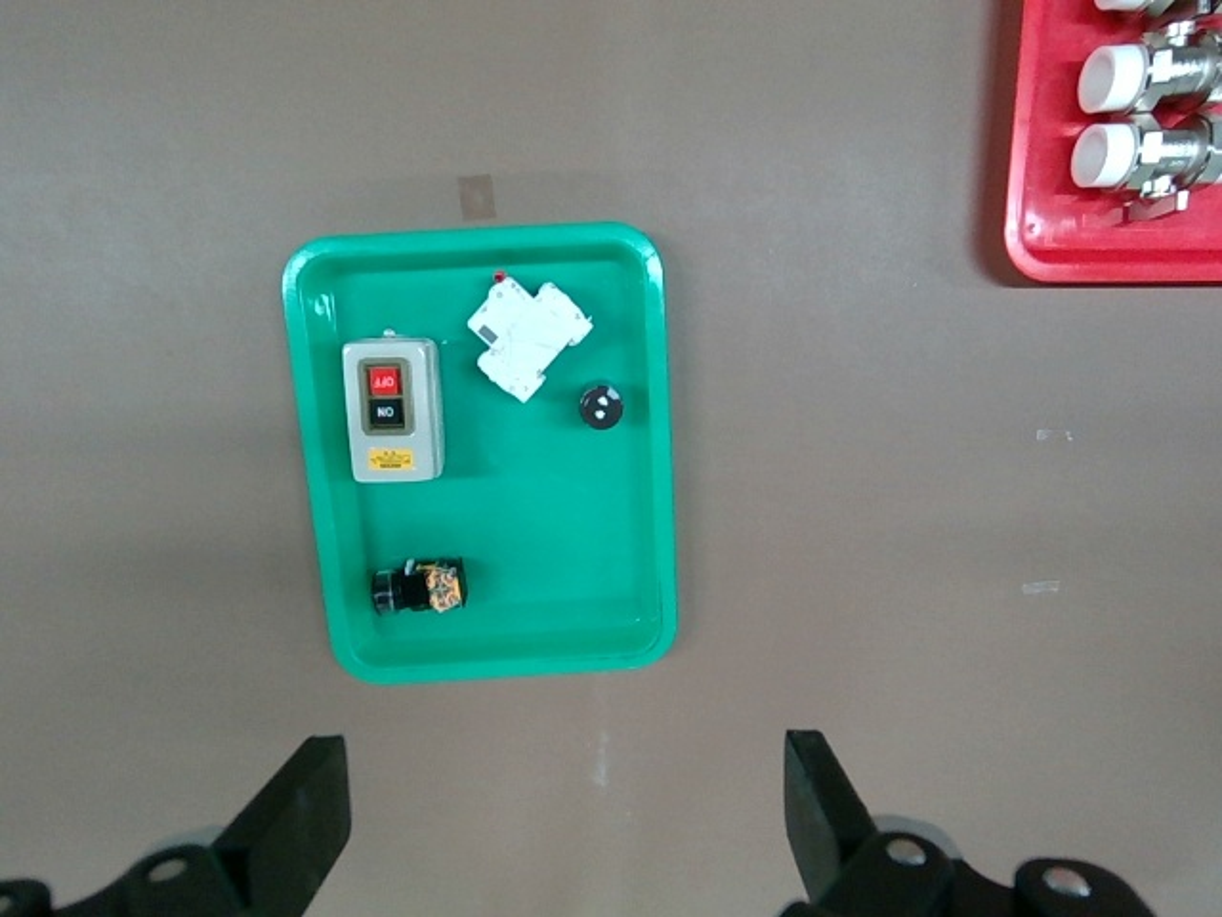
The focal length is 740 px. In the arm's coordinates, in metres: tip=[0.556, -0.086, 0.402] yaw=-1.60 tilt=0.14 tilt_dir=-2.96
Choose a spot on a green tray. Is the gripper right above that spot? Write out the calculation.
Green tray: at (554, 507)
Where the gripper would land: (587, 431)
Offset right in the picture ≈ -0.026 m
Offset up in the picture ≈ -0.059 m
Picture right, in the arm's axes = (cos(yaw), sin(yaw)) = (cos(-1.60), sin(-1.60)) = (-0.029, -1.000)
Picture up, in the arm's axes = (-sin(yaw), cos(yaw)) = (1.000, -0.029)
Move = offset right × picture right + offset up × picture up = -0.026 × (-0.029, -1.000) + (-0.059) × (1.000, -0.029) = (-0.058, 0.028) m
New position = tip + move = (0.556, -0.086) + (-0.058, 0.028) = (0.498, -0.058) m
Length of the move = √((-0.058)² + 0.028²) = 0.064 m
Lined up (within 0.02 m)? 0.064 ≥ 0.02, so no
